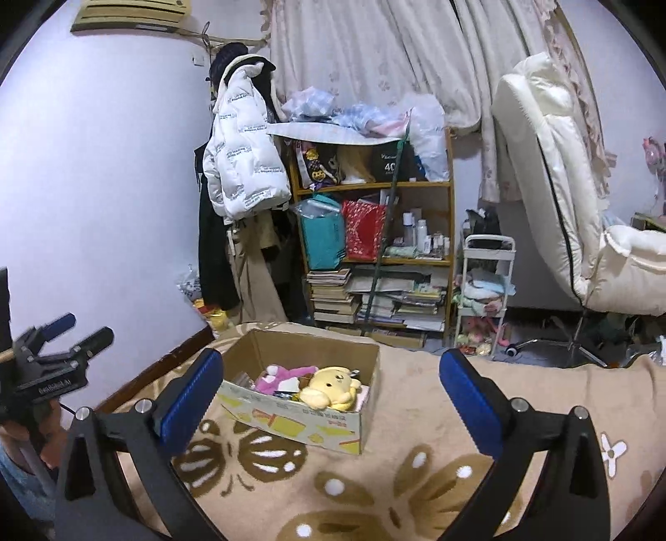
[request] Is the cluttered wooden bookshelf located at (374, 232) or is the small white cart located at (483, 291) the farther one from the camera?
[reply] The cluttered wooden bookshelf.
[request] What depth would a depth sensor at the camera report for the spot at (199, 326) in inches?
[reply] 52.6 inches.
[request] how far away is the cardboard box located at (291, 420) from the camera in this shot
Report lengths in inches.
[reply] 12.3 inches.
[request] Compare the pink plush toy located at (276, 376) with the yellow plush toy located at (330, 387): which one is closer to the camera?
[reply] The yellow plush toy.
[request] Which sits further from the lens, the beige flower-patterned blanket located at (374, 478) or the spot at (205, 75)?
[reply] The spot at (205, 75).
